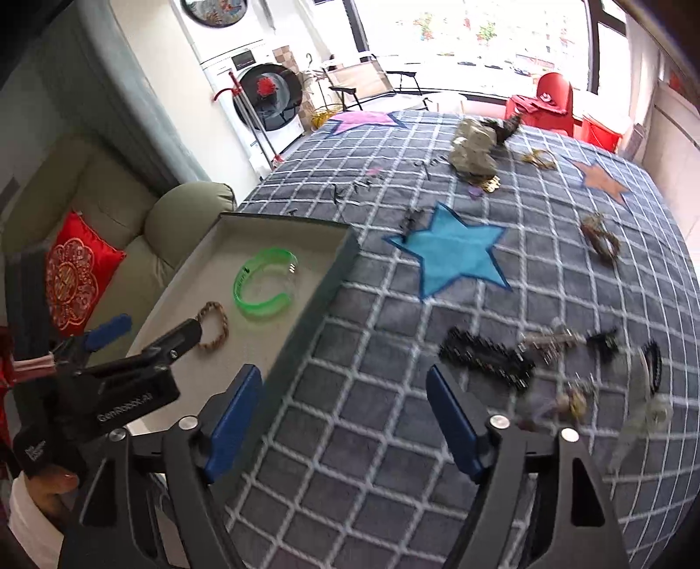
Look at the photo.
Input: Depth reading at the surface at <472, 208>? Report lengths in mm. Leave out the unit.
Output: 271
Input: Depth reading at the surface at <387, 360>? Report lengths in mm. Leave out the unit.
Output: 208
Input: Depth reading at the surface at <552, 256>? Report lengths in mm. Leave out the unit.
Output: 213
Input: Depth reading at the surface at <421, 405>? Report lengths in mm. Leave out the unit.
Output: 182
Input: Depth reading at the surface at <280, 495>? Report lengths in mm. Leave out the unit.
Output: 166
